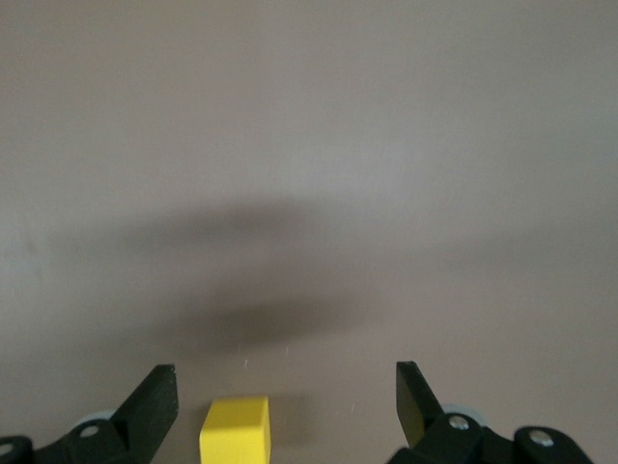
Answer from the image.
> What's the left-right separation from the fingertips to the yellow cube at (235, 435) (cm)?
left: 4.8 centimeters
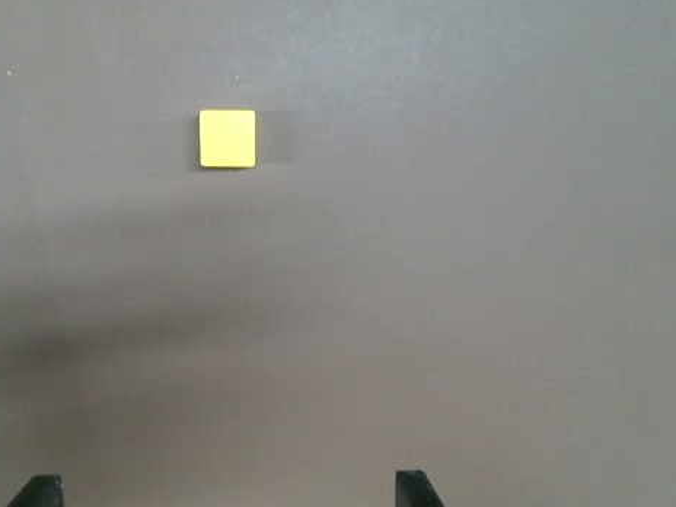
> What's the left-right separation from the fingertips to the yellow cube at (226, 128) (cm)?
left: 2.3 centimeters
